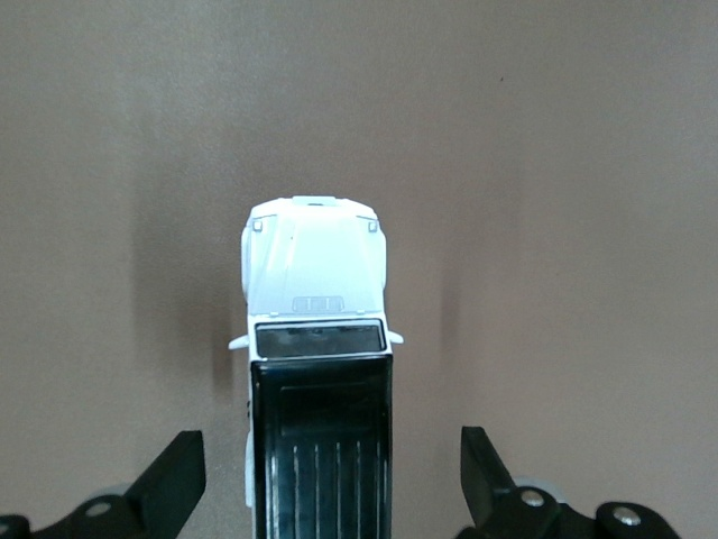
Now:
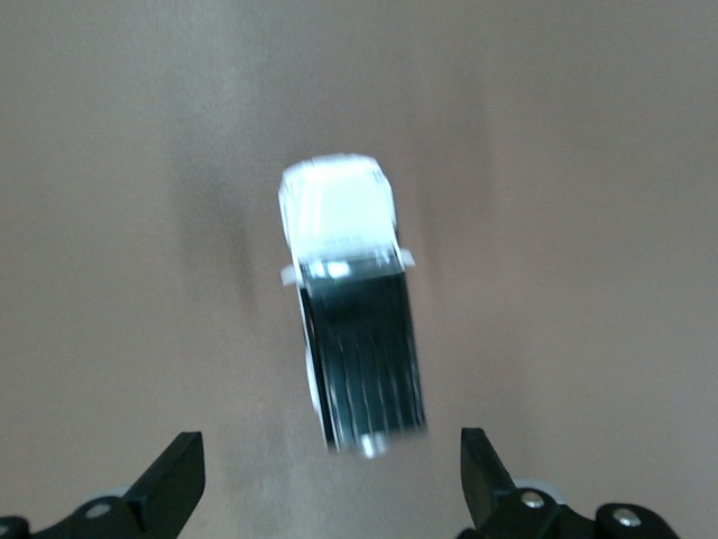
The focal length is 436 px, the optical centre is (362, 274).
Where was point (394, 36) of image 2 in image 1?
[449, 350]
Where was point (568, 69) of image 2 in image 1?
[618, 396]
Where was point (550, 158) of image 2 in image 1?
[585, 487]
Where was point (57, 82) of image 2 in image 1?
[43, 370]
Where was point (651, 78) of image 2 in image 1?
[695, 411]
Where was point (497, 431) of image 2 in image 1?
out of view
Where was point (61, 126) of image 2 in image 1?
[37, 422]
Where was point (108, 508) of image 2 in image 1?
on the gripper
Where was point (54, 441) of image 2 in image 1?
out of view
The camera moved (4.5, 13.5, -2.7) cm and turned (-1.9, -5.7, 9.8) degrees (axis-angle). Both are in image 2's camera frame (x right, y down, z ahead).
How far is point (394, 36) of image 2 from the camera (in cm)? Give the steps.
In image 1: (449, 350)
Lens distortion: small
With the camera's turn undone = (449, 350) rotated by (1.9, 5.7, -9.8) degrees = (505, 317)
Parallax in y = 317 - 36 = 281 px
Pixels from centre = 317 - 274 = 43 px
Depth = (focal length · move down - pixels from centre · move ahead) / parallax = (436 · 13.5 - 43 · (-2.7)) / 281 = (5886 - (-116.1)) / 281 = 6002.1 / 281 = 21.4 cm
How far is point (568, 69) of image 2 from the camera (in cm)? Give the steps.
In image 1: (618, 396)
Lens distortion: small
With the camera's turn undone = (618, 396) rotated by (1.9, 5.7, -9.8) degrees = (695, 337)
Parallax in y = 337 - 69 = 268 px
Pixels from centre = 337 - 274 = 63 px
Depth = (focal length · move down - pixels from centre · move ahead) / parallax = (436 · 13.5 - 63 · (-2.7)) / 268 = (5886 - (-170.1)) / 268 = 6056.1 / 268 = 22.6 cm
